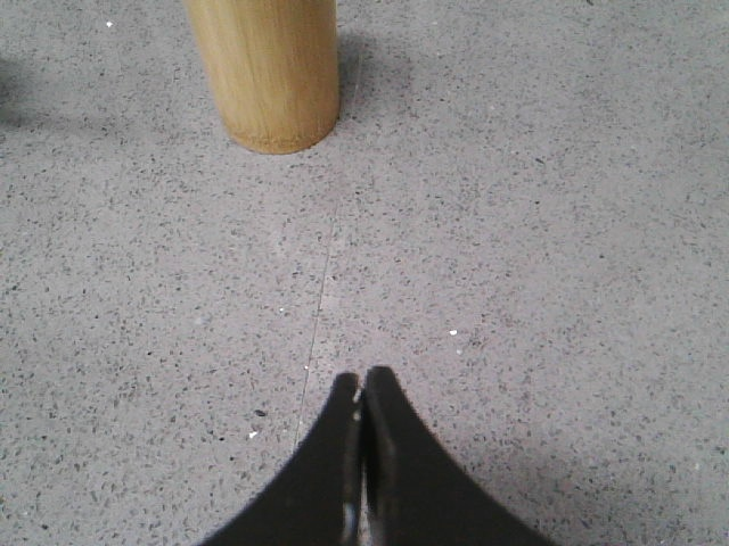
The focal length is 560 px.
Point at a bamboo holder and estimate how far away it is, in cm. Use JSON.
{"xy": [265, 71], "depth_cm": 29.6}
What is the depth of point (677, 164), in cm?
35.2
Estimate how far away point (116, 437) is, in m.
0.264
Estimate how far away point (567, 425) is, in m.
0.268
